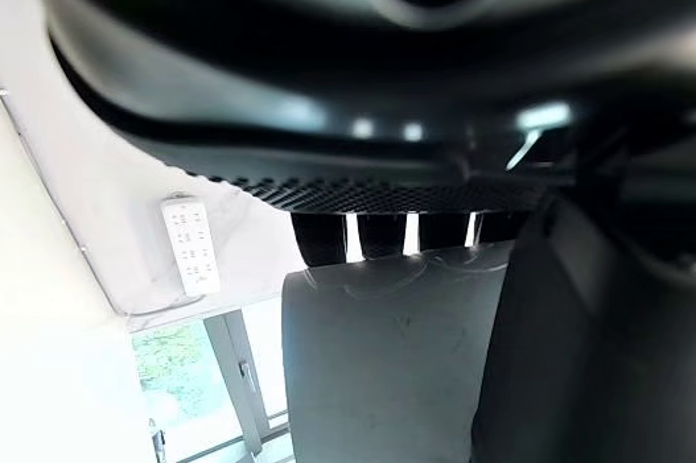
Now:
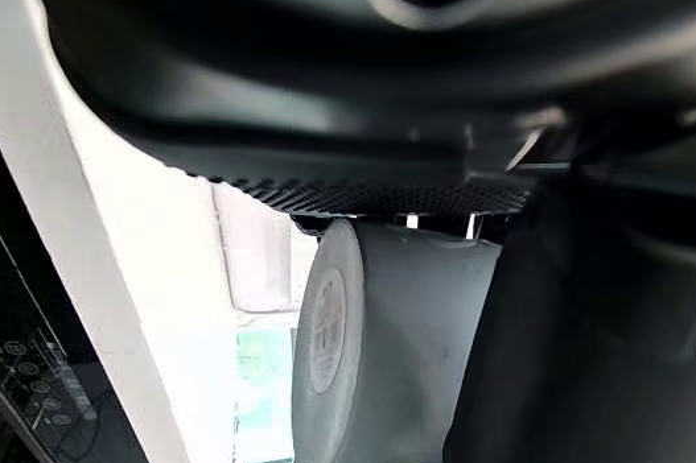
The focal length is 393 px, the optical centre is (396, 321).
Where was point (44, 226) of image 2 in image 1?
out of view
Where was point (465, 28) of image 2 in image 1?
on the gripper
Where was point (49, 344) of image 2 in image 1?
out of view
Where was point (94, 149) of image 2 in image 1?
out of view
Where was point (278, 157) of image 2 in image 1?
on the gripper
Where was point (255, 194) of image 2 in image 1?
on the gripper
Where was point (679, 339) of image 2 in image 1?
on the gripper
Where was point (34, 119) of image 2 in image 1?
out of view
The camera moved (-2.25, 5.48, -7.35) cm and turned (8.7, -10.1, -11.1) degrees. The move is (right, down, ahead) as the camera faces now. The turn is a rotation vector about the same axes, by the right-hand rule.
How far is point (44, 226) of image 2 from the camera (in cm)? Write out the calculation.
Same point in image 1: out of view, so can't triangulate
Depth by eye ≈ 24.4 cm
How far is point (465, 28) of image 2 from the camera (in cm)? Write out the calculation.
Same point in image 1: it moves with the camera, so can't triangulate
Depth by eye ≈ 3.9 cm
